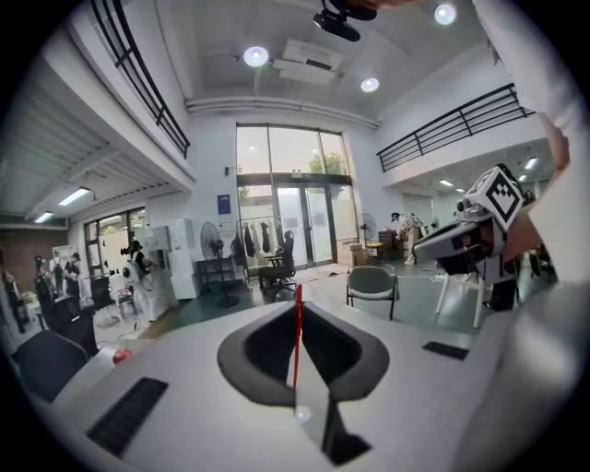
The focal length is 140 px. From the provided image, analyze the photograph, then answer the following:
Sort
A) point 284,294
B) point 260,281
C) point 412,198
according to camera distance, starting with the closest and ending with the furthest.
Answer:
1. point 284,294
2. point 260,281
3. point 412,198

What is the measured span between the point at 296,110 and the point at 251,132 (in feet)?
4.78

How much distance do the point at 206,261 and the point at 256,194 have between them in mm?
1972

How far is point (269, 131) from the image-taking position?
3490mm

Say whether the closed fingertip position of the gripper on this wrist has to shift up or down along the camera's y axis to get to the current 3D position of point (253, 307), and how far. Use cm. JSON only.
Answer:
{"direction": "down", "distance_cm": 108.2}

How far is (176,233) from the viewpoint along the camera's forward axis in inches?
91.63

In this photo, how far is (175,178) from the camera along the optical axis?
193.2 centimetres

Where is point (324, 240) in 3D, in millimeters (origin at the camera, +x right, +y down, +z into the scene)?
(767, 139, 3983)

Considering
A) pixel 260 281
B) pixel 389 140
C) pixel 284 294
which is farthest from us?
pixel 389 140

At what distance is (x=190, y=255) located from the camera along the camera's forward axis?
2.38 meters

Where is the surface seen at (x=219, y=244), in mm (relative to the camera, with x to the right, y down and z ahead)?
(-1269, 154, 2106)

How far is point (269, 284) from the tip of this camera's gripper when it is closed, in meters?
2.87

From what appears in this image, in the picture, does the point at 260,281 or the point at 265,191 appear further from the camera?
the point at 265,191

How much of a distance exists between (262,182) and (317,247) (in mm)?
2311

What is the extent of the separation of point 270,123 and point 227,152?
168.1 centimetres

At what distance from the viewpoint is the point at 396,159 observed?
3.73m

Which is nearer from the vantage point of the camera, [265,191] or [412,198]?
[265,191]

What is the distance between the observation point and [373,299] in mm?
1092

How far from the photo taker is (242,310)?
1.91 meters

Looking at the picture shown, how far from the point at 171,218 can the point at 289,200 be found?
2.96 m

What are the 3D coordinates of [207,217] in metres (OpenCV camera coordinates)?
(-2.022, -0.413, 2.820)

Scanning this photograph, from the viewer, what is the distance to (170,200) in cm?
252.4

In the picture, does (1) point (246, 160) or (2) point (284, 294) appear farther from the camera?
(1) point (246, 160)

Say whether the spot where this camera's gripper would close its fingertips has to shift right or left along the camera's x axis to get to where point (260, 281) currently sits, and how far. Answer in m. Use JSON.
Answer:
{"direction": "left", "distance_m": 0.780}

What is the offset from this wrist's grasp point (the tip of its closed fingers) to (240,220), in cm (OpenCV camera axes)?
(-134.4, -39.4, 299.3)

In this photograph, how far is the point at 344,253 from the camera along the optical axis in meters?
3.59

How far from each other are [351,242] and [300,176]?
7.675 feet
